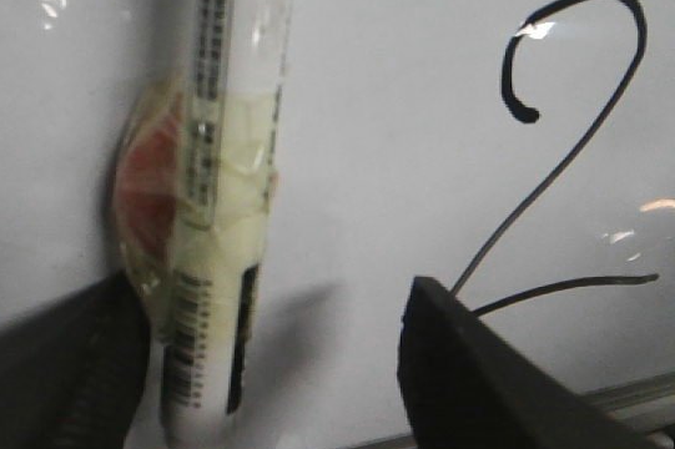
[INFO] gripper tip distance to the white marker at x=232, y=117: 0.048m
